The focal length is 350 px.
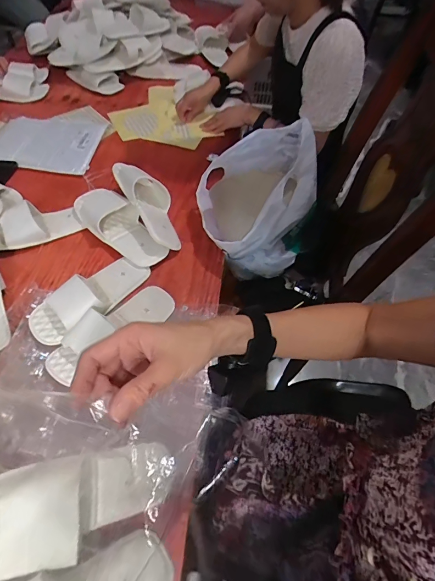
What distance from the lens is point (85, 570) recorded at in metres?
0.424

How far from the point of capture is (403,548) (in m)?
0.239

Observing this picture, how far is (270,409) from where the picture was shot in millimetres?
737

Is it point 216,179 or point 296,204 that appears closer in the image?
point 296,204

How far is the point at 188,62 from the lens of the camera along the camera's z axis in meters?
1.397

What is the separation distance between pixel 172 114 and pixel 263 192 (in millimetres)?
588

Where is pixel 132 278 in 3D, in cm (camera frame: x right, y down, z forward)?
(-17.7, -2.5, 73.0)

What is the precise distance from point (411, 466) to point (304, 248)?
687 mm

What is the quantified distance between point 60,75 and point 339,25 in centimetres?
105.1

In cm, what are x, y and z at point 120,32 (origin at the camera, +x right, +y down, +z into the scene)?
(-35.9, -94.8, 129.0)

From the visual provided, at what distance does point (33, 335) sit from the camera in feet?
2.080

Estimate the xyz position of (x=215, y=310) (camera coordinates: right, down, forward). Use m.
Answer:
(-0.005, 0.038, 0.689)

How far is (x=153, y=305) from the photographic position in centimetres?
68.1

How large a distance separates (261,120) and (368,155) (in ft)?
1.203

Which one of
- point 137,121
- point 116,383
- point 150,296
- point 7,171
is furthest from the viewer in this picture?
point 137,121

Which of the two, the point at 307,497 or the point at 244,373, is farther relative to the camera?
the point at 244,373

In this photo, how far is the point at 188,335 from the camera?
306 millimetres

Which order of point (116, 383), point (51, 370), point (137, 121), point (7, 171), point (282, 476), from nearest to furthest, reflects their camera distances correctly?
point (116, 383) → point (282, 476) → point (51, 370) → point (7, 171) → point (137, 121)

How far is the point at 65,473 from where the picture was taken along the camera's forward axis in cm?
43.2

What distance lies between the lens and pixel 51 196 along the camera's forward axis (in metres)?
0.884

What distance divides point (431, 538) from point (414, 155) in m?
0.644

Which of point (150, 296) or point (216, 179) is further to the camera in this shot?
point (216, 179)

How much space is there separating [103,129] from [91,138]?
6.3cm
